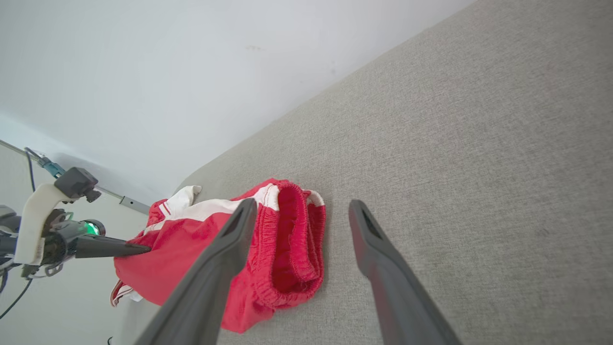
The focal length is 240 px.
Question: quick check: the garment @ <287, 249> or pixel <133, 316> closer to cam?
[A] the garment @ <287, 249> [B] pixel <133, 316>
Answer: A

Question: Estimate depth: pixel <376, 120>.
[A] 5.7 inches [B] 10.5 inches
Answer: B

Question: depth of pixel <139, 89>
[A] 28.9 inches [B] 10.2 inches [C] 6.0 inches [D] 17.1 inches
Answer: A

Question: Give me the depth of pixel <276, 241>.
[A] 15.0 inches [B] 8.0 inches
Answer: B

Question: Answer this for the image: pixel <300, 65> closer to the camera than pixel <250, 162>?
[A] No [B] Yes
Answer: A

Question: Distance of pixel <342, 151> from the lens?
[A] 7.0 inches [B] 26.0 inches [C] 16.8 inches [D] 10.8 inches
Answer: D

